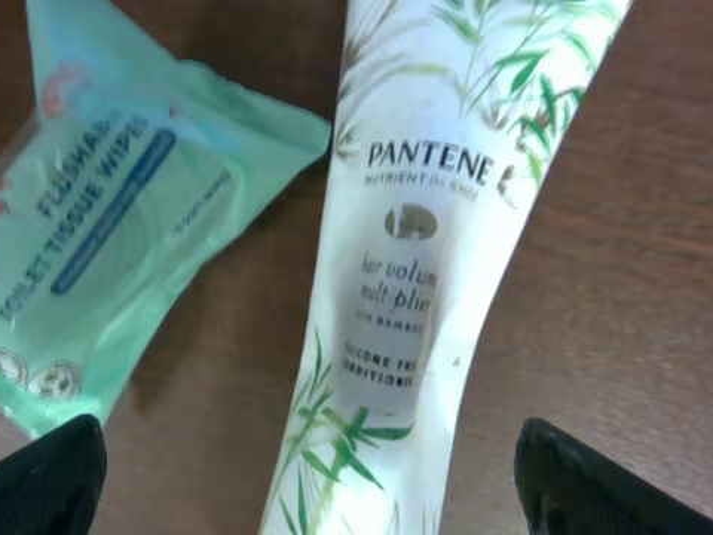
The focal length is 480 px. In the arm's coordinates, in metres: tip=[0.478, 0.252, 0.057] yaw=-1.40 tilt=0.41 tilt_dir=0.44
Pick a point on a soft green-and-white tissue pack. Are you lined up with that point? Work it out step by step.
Soft green-and-white tissue pack: at (155, 153)
Going straight down, the gripper lands at: (317, 408)
Offset right in the picture ~ -0.040 m
Offset up in the picture ~ 0.062 m
Picture right, in the arm's axes = (cos(yaw), sin(yaw)) = (cos(-1.40), sin(-1.40)) = (0.170, -0.985)
Picture up, in the arm's axes = (-sin(yaw), cos(yaw)) = (0.985, 0.170)
Move = offset right * picture right + offset up * picture up = -0.040 * (0.170, -0.985) + 0.062 * (0.985, 0.170) = (0.054, 0.050) m
Target = tip + move = (0.478, 0.252) + (0.054, 0.050) = (0.532, 0.302) m
Distance to move = sqrt(0.054**2 + 0.050**2) = 0.074 m
Lined up (within 0.02 m)? 0.074 >= 0.02, so no
